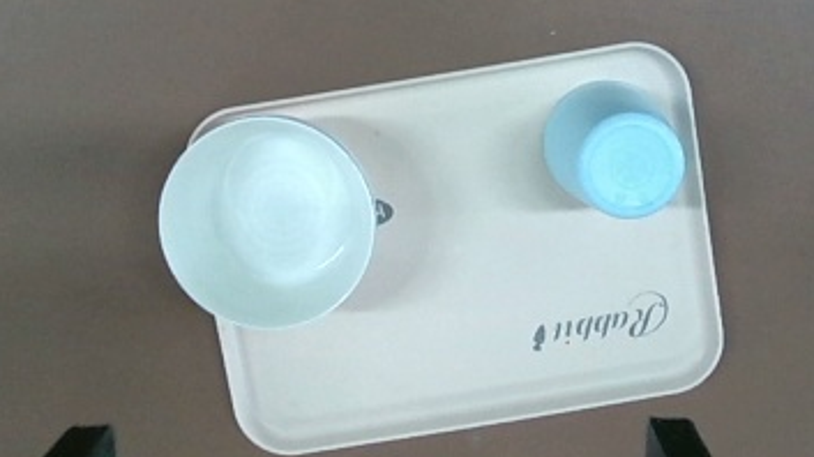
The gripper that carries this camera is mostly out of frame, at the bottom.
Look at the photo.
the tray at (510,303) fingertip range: 0.399 m
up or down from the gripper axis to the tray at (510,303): Down
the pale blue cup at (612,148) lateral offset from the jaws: Right: 0.096 m
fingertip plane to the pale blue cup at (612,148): 0.293 m
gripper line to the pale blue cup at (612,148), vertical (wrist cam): Up: 0.012 m
